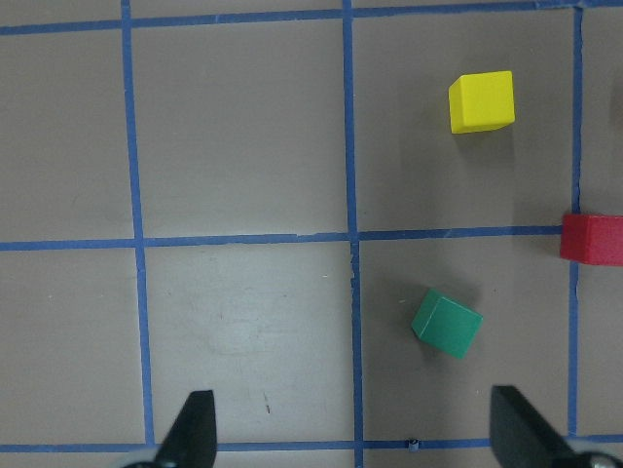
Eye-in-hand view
Operator: how far forward along the approach axis is the green block seen at 446,323 relative to the finger tips
[centimetres]
Robot: 28.7
Operator: To get my fingers lined up with the green block seen at 446,323, which way and how far do I move sideways? [centimetres] Use signs: + is right.
Robot: 11.7
